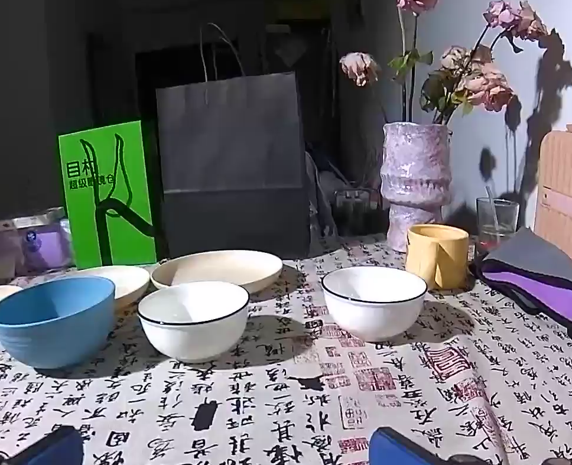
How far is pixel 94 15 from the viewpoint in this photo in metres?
3.513

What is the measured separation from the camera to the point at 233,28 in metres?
3.856

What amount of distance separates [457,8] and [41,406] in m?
1.526

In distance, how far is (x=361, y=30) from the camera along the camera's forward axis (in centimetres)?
242.4

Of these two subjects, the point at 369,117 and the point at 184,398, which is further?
the point at 369,117

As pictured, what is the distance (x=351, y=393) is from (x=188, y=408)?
14.5cm

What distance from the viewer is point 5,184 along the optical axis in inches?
107.97

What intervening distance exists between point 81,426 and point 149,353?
14.3 cm

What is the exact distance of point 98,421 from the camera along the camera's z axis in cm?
32.5

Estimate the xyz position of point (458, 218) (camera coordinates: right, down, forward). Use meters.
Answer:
(0.578, -0.066, 1.401)

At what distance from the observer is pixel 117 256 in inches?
32.03

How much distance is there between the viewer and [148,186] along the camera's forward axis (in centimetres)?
79.8

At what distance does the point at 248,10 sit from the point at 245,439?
13.920ft

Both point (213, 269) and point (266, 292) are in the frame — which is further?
point (213, 269)

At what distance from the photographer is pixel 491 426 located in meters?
0.302

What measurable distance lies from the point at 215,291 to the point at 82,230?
17.82 inches

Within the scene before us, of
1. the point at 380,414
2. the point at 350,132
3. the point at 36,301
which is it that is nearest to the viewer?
the point at 380,414

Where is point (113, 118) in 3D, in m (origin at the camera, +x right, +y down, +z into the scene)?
(-1.698, -1.230, 4.162)

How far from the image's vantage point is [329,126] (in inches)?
134.02

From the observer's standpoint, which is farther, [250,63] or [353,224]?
[250,63]

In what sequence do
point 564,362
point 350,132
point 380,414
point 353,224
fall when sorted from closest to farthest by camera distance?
point 380,414, point 564,362, point 353,224, point 350,132

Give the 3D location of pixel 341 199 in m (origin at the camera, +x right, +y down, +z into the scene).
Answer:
(0.290, -0.177, 2.283)

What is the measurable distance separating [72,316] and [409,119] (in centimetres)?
64.5
